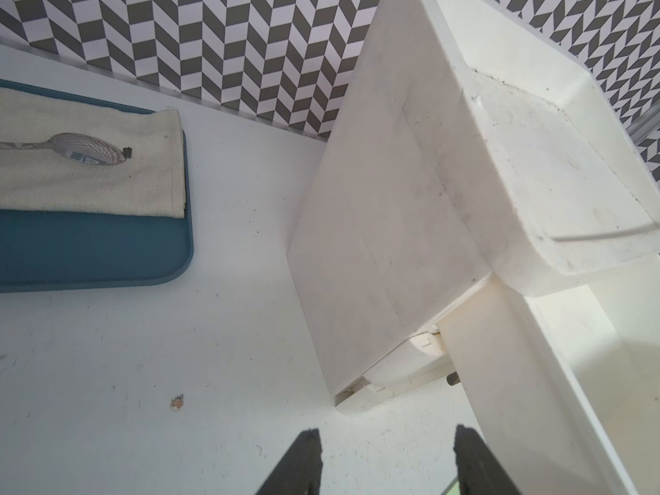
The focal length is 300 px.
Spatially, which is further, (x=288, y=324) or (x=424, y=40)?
(x=288, y=324)

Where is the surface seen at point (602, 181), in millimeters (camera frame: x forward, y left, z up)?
(246, -250, 58)

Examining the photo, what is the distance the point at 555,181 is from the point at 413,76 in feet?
0.422

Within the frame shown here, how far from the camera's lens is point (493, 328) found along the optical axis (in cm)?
15.3

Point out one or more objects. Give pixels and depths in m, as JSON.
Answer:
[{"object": "spoon", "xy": [84, 147], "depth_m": 0.351}, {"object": "blue tray", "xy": [59, 252], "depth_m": 0.303}]

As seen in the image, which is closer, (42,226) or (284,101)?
(42,226)

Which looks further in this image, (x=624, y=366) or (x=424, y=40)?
(x=624, y=366)

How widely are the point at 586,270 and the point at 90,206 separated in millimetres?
397

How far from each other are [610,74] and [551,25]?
0.644 feet

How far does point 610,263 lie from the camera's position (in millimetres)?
141

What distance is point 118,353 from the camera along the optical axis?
27.5cm

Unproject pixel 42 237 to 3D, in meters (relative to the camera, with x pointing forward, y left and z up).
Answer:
(0.305, 0.249, 0.006)

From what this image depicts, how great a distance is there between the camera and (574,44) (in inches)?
18.94

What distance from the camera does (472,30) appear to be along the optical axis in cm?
21.3

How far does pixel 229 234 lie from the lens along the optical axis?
37.3 centimetres

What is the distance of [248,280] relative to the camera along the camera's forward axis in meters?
0.347

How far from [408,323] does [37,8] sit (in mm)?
543

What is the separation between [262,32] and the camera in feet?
1.484
